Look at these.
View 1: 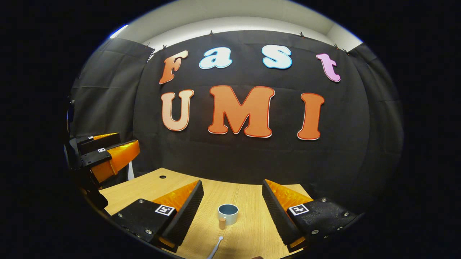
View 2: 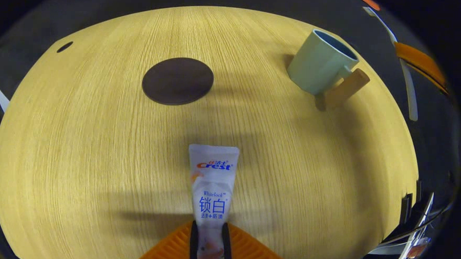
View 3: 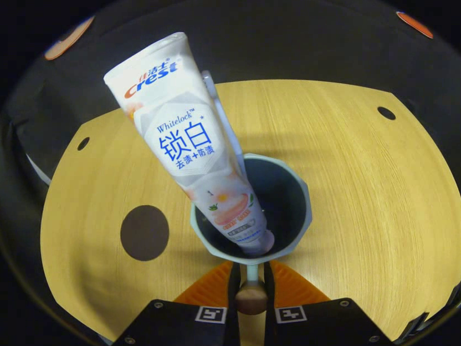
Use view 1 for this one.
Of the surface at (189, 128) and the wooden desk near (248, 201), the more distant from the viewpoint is the surface at (189, 128).
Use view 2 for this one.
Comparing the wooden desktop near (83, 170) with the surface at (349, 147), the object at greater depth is the surface at (349, 147).
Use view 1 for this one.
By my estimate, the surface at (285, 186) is 60cm from the camera.
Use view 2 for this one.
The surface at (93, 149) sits 16cm from the camera.
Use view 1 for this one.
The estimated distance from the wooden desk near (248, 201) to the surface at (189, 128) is 57cm.
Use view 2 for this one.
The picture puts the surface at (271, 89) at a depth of 25cm.
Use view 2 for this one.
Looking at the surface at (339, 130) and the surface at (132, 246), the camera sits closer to the surface at (132, 246).
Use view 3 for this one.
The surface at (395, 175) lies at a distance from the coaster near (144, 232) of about 36cm.
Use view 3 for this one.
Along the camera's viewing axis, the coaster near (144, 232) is 20cm out.
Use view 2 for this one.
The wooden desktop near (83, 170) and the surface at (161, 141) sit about 12cm from each other.
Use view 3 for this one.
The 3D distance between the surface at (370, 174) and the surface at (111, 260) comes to 39cm.
